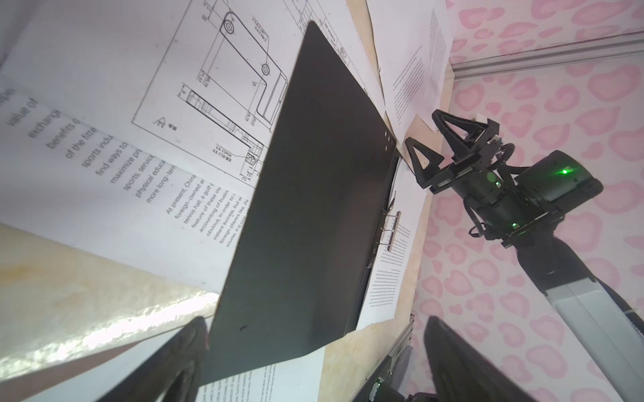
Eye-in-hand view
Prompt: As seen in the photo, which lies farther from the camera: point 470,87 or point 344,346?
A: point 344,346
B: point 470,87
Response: B

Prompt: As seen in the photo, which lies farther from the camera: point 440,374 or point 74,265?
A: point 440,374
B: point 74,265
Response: B

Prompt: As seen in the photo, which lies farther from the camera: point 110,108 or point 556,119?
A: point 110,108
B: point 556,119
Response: B

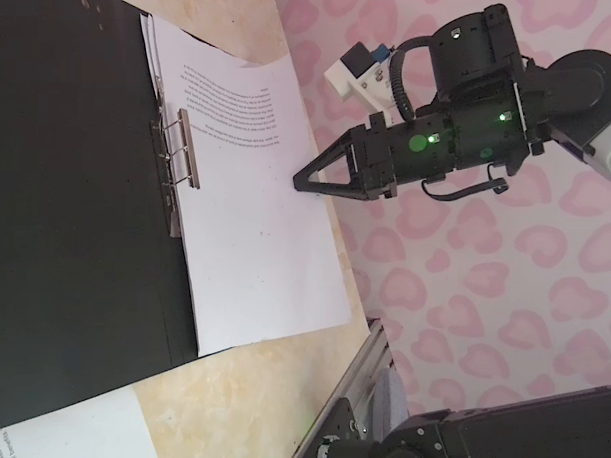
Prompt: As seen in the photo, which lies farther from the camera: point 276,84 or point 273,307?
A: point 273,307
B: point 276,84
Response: B

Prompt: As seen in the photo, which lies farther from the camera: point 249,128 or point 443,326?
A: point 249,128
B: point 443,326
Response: B

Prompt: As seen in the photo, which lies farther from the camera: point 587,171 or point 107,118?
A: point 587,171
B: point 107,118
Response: A

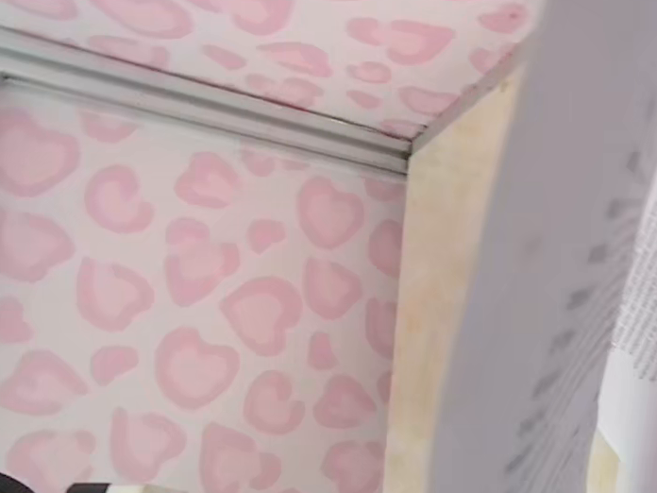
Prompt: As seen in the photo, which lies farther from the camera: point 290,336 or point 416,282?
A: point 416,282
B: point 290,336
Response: B

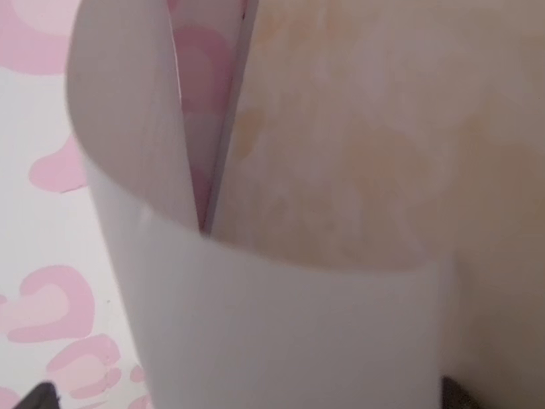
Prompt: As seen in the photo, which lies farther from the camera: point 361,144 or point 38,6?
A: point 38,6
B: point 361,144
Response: A

